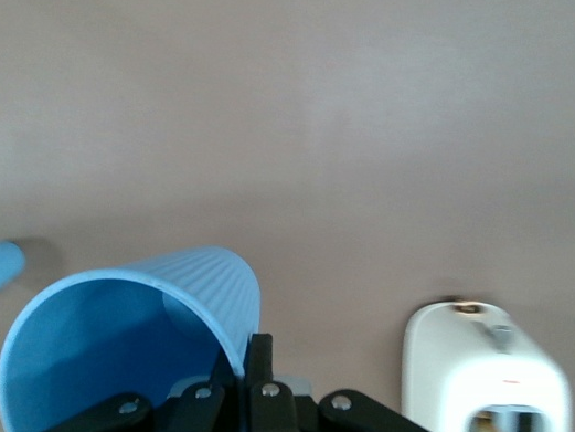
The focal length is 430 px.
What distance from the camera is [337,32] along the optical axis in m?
0.544

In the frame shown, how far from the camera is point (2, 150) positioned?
601 mm

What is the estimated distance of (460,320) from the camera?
1.773ft

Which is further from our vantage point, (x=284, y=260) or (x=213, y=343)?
(x=284, y=260)

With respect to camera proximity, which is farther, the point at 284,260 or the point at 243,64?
the point at 284,260

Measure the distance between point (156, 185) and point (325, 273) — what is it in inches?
10.59

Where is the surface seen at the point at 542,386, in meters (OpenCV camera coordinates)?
(0.269, 0.179, 0.461)

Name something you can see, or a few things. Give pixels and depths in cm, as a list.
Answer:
- held cup (130, 344): 19.7 cm

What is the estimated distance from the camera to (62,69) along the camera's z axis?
575 mm

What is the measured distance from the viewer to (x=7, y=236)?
62.6 cm

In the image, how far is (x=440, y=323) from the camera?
552mm

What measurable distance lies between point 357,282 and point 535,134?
0.303 meters

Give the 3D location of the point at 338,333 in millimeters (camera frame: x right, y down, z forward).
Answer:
(73, 168, 623)

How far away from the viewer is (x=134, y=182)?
0.600 m

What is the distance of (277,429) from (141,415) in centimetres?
3.7

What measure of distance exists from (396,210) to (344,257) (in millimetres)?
96

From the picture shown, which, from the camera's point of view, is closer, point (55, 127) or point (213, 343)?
point (213, 343)

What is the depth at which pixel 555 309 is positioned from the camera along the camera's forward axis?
595mm
